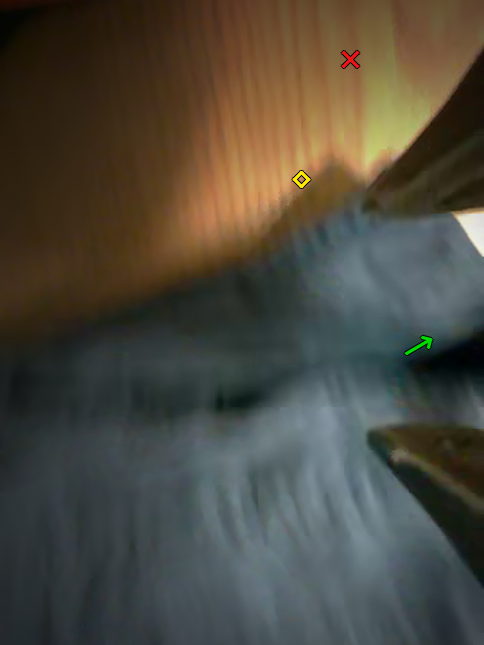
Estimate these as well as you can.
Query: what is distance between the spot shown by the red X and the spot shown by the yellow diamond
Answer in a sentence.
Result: It's about 4.8 cm.
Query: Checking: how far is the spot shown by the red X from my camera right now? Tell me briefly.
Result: Around 16.4 cm.
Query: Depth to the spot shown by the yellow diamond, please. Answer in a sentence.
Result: The depth is 16.6 cm.
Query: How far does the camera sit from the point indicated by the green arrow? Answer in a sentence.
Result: That's 17.8 cm.
